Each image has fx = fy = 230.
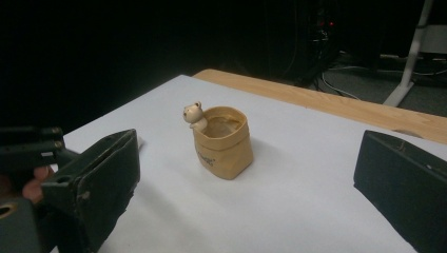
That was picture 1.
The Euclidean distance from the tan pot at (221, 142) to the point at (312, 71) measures 1.630m.
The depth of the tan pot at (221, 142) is 0.280m.
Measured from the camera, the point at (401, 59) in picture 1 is 1.763m away.
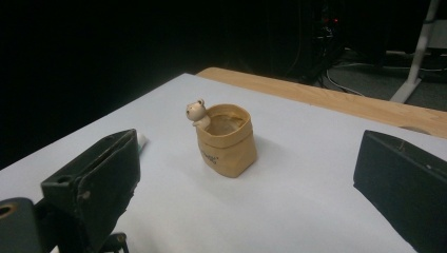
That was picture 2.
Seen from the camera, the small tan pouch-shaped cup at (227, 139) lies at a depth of 0.276m.
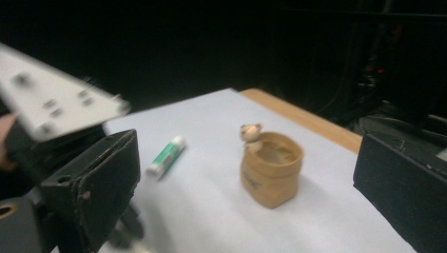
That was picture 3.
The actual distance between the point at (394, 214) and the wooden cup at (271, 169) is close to 0.203m.
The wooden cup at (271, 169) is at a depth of 0.274m.
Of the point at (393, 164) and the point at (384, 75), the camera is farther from the point at (384, 75).
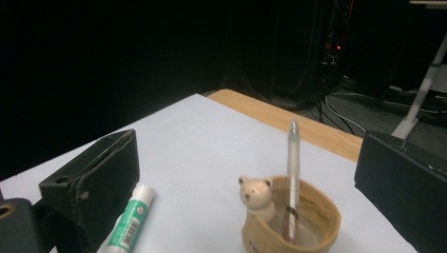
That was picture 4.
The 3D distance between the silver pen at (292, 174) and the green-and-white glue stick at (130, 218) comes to 0.187m.
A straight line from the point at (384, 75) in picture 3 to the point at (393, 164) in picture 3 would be 2.146m long.
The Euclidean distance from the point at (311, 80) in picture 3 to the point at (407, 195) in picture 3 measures 1.598m.
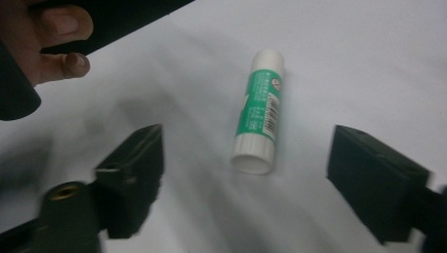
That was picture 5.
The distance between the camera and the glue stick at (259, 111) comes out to 0.143m.
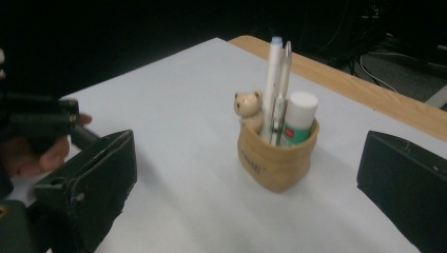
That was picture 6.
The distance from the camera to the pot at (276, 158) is 0.214m.
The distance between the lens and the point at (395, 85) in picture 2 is 1.487m.
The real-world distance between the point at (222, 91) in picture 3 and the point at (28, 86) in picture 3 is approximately 0.551m.
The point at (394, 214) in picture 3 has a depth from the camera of 0.072m.
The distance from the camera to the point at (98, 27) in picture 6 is 0.830m.
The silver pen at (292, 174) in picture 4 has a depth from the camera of 0.209m.
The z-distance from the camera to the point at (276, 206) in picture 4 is 0.234m.
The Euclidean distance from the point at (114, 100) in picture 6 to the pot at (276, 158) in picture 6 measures 0.331m.
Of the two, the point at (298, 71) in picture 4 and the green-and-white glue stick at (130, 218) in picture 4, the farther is the point at (298, 71) in picture 4.
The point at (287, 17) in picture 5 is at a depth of 0.251m.
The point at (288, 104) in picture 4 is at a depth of 1.615m.
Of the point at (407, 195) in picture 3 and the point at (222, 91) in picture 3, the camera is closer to the point at (407, 195) in picture 3.
